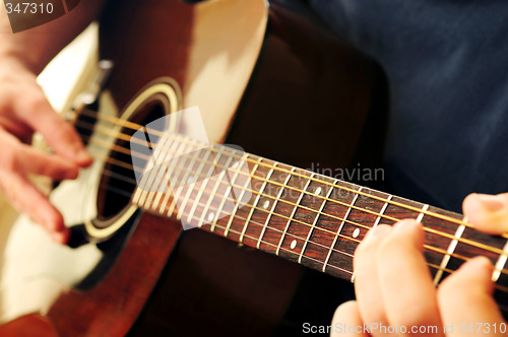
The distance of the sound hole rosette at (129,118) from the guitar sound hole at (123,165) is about 0.034 m.
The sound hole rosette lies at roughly 0.358 m from the camera.
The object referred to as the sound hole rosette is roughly 0.120 m long.
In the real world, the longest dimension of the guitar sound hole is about 0.098 m.
